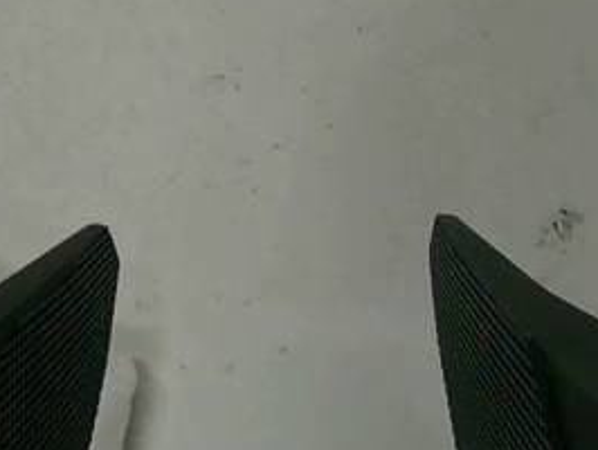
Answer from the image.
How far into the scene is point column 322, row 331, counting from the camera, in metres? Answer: 0.242 m
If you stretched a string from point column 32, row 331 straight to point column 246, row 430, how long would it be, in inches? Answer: 6.1 in
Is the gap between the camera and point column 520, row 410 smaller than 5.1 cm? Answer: Nope
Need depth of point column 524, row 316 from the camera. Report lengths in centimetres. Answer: 10.1 cm
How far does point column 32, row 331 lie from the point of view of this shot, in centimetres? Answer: 10.7 cm
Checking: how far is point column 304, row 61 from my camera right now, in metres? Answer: 0.252 m
